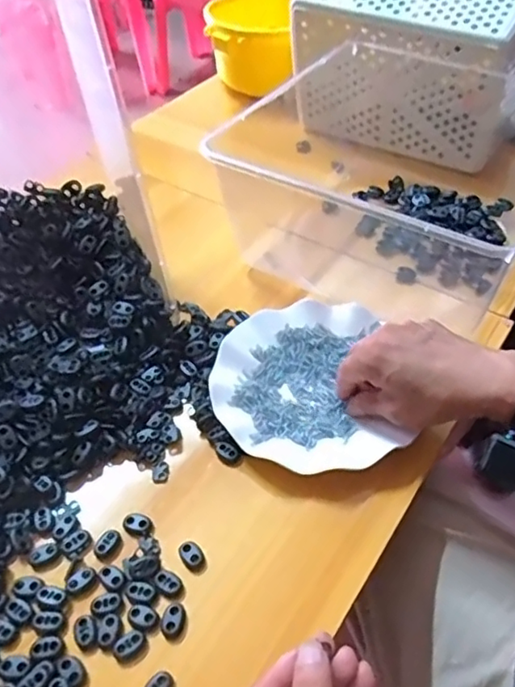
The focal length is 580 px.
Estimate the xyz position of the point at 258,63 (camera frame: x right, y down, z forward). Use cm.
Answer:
(0.4, -38.8, 83.4)

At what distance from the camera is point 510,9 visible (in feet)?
2.03

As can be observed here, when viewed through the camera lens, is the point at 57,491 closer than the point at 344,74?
Yes

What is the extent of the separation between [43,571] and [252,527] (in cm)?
15.1

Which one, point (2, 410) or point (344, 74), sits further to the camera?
point (344, 74)

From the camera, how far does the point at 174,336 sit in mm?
543

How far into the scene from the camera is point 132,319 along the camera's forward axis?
0.54 metres

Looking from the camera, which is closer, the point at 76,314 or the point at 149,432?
the point at 149,432

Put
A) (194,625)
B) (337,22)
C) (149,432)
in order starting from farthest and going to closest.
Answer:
(337,22) → (149,432) → (194,625)

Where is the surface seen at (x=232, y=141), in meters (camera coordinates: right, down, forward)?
(-0.032, -0.278, 0.828)

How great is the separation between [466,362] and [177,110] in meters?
0.66

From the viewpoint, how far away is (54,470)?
460 mm

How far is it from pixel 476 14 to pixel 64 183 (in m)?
0.47

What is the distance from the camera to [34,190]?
594mm

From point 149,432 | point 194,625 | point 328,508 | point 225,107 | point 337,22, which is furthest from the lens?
point 225,107

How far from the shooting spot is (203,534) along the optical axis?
42.8 cm

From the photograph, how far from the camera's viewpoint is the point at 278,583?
402 millimetres

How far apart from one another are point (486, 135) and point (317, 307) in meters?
0.34

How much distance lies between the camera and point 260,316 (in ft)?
1.80

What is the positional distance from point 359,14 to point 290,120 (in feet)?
0.67

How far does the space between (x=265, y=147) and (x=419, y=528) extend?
58.1cm

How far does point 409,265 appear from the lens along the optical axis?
62.3 centimetres

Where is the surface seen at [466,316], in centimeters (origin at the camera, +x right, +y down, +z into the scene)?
(21.2, -2.7, 57.2)
